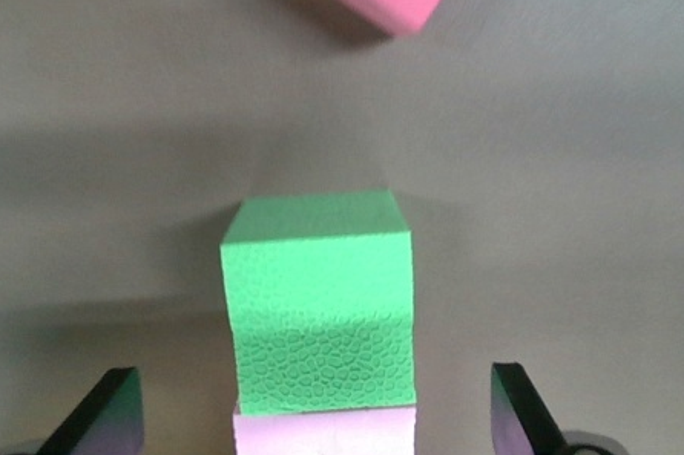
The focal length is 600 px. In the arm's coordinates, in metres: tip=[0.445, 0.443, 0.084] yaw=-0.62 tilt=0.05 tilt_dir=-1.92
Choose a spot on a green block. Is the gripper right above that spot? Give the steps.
Green block: at (316, 265)
Going straight down, the gripper lands at: (320, 333)
Gap right in the picture ≈ 0.000 m
Gap up in the picture ≈ 0.023 m
Picture right, in the arm's axes = (cos(yaw), sin(yaw)) = (cos(-0.62), sin(-0.62)) = (0.814, -0.581)
Picture up, in the arm's axes = (-sin(yaw), cos(yaw)) = (0.581, 0.814)
Move = gap right × picture right + gap up × picture up = 0.000 × (0.814, -0.581) + 0.023 × (0.581, 0.814) = (0.013, 0.019) m
Goal = tip + move = (0.445, 0.443) + (0.013, 0.019) = (0.458, 0.462) m
Length of the move = √(0.013² + 0.019²) = 0.023 m
Lined up (within 0.02 m)? 0.023 ≥ 0.02, so no
